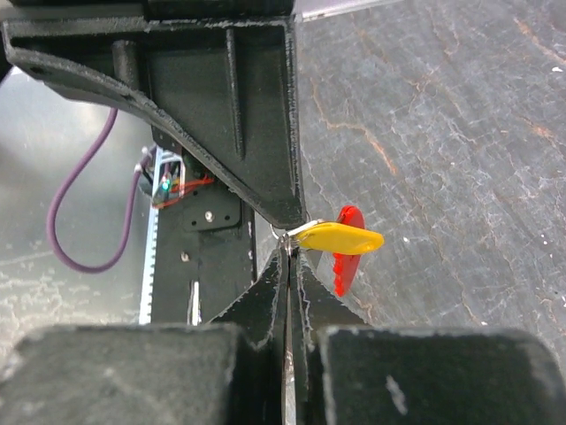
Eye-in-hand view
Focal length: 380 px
Input: distance from camera to pixel (543, 328)?
a) 331 millimetres
b) 169 millimetres
Output: a) 331 millimetres
Input: Is pixel (11, 193) more in the foreground than pixel (392, 279)?
a) No
b) Yes
Output: a) No
Input: Range to pixel (482, 373)?
a) 10 millimetres
b) 30 millimetres
c) 54 millimetres
d) 17 millimetres
Output: b) 30 millimetres
Input: From where this photo was taken, how far away is pixel (472, 267)?
a) 366 millimetres
b) 193 millimetres
Output: a) 366 millimetres
